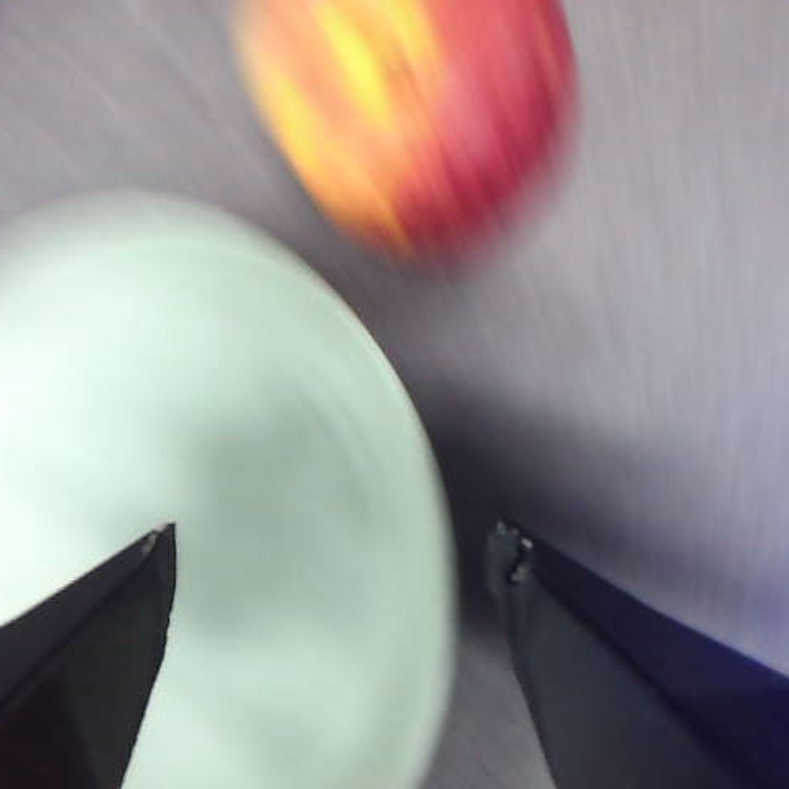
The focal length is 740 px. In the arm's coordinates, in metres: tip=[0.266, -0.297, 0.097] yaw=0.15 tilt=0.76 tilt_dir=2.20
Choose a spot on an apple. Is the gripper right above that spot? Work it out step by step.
Apple: pixel (416, 114)
Spot straight below the gripper: (472, 577)
Error right in the picture ≈ 0.011 m, ignoring height (the point only appears left of the landing spot because of the viewpoint)
Error up in the picture ≈ 0.102 m
Picture right, in the arm's axes = (cos(yaw), sin(yaw)) = (cos(0.15), sin(0.15)) = (0.989, 0.149)
Picture up, in the arm's axes = (-sin(yaw), cos(yaw)) = (-0.149, 0.989)
Move = error right × picture right + error up × picture up = 0.011 × (0.989, 0.149) + 0.102 × (-0.149, 0.989) = (-0.004, 0.103) m
New position = tip + move = (0.266, -0.297) + (-0.004, 0.103) = (0.262, -0.194) m
Distance to move = √((-0.004)² + 0.103²) = 0.103 m
Lined up (within 0.02 m)? 0.103 ≥ 0.02, so no
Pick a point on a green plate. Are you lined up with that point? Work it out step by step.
Green plate: pixel (129, 369)
Spot straight below the gripper: (472, 577)
Error right in the picture ≈ -0.116 m
Error up in the picture ≈ 0.075 m
Picture right, in the arm's axes = (cos(yaw), sin(yaw)) = (cos(0.15), sin(0.15)) = (0.989, 0.149)
Picture up, in the arm's axes = (-sin(yaw), cos(yaw)) = (-0.149, 0.989)
Move = error right × picture right + error up × picture up = -0.116 × (0.989, 0.149) + 0.075 × (-0.149, 0.989) = (-0.126, 0.057) m
New position = tip + move = (0.266, -0.297) + (-0.126, 0.057) = (0.140, -0.240) m
Distance to move = √((-0.126)² + 0.057²) = 0.138 m
Lined up (within 0.02 m)? 0.138 ≥ 0.02, so no
